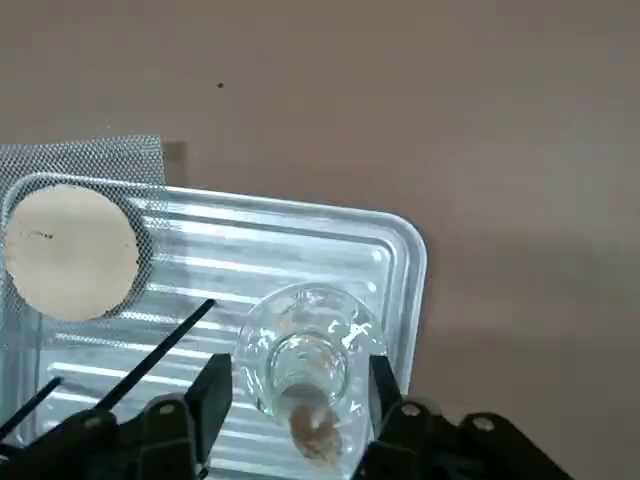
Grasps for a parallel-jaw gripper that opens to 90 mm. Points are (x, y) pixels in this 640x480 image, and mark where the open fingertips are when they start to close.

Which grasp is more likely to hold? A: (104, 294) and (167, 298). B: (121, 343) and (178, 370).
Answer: B

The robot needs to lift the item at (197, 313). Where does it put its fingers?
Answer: [[128, 342], [176, 373]]

